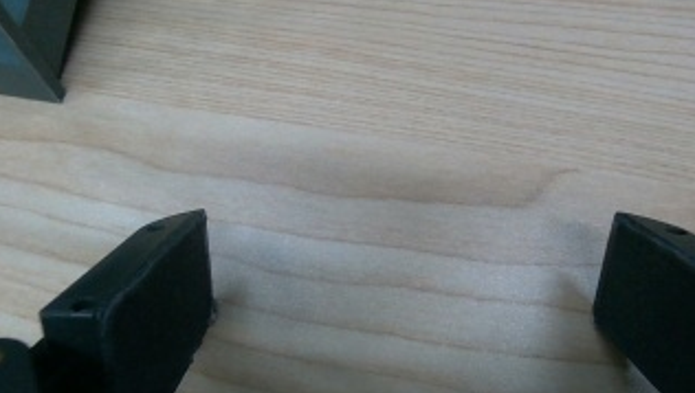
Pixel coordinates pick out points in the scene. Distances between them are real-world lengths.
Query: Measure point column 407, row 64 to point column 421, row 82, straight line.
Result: about 0.7 centimetres
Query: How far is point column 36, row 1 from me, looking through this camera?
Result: about 12.3 centimetres
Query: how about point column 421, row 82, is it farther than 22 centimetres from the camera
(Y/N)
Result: N
